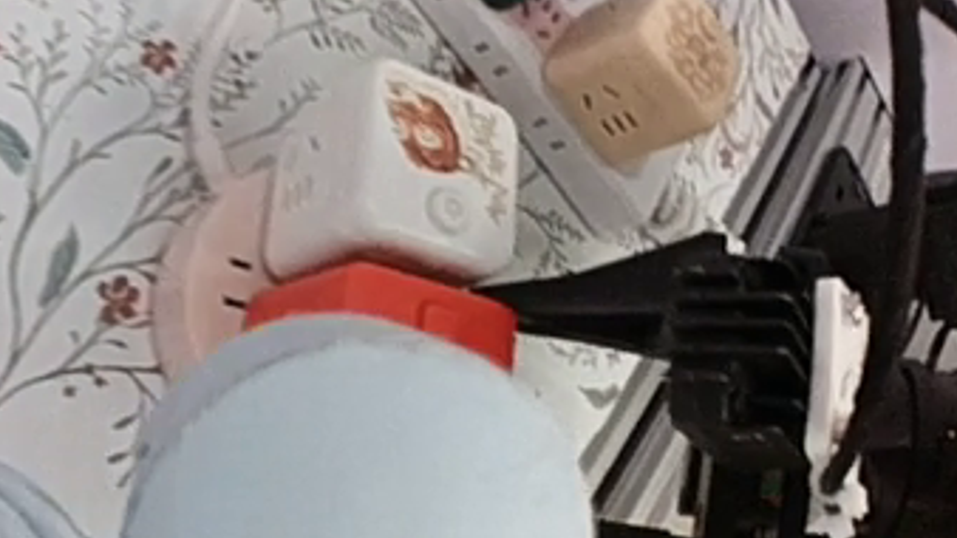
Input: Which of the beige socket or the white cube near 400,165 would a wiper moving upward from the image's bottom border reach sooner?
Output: The white cube
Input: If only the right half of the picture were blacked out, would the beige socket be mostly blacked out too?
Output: Yes
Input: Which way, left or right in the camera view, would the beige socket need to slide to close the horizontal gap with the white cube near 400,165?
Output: Left
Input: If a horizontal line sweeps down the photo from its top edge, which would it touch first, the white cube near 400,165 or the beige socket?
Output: The beige socket
